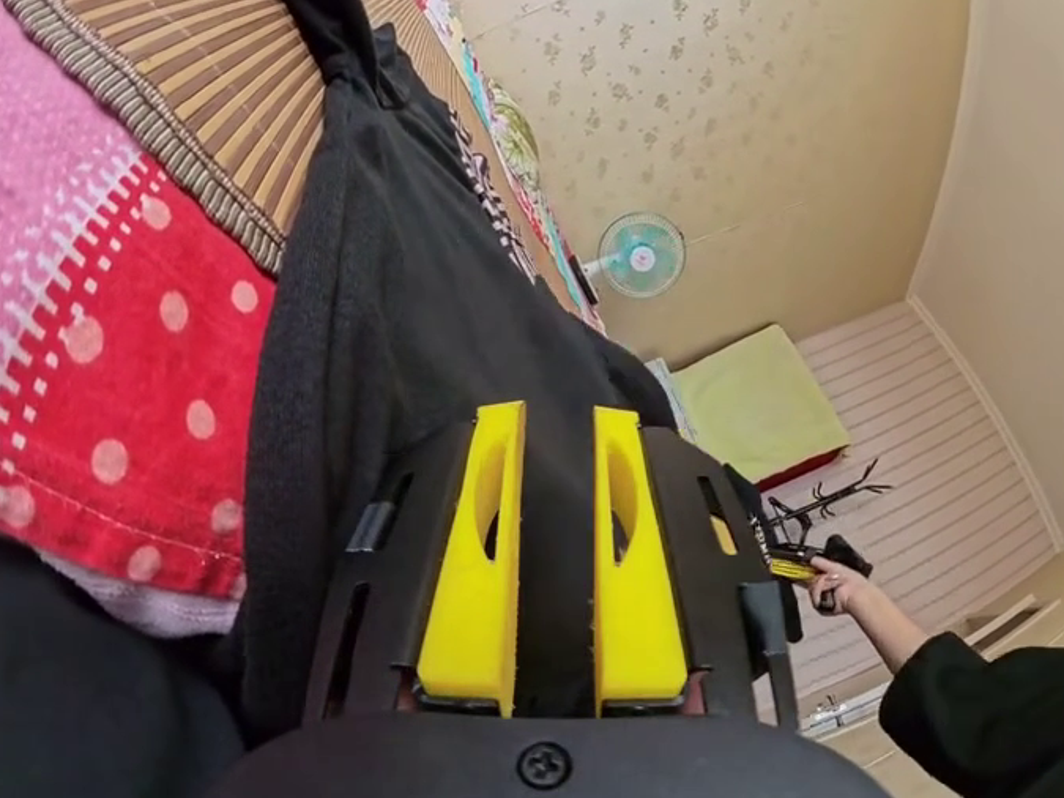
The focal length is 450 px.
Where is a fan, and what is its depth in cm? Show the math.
Pixel: (639, 254)
Endpoints: (605, 235), (676, 278)
Size in the image = sqrt((676 - 605)^2 + (278 - 235)^2) = 83 px
Real size ≈ 40.4 cm
Distance from the camera = focal length * real size / size in the image = 450 * 40.4 / 83 = 219.0 cm
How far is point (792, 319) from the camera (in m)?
3.139
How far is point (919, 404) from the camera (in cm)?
275.9
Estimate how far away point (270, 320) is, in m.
0.110
